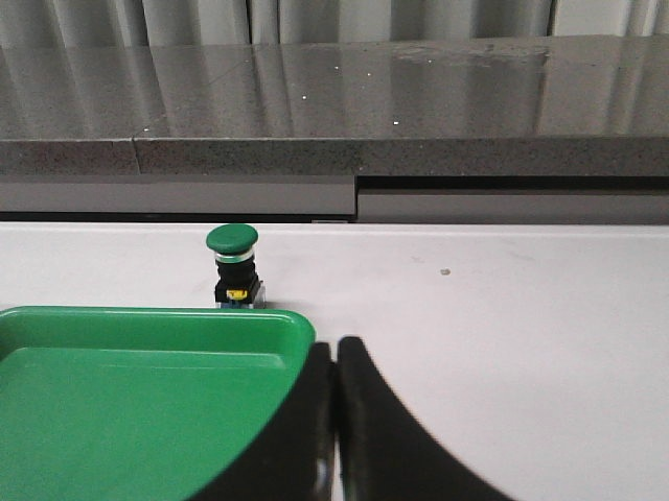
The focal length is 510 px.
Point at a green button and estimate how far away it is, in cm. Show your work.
Position in the image: (231, 239)
Opposite edges: (207, 239), (257, 239)
Apparent span = 257 - 207 = 50 px
Actual span ~ 3.6 cm
Depth = focal length * actual span / apparent span = 510 * 3.6 / 50 = 36.7 cm
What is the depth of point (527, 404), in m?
0.329
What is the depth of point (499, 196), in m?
0.533
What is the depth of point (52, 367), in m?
0.373
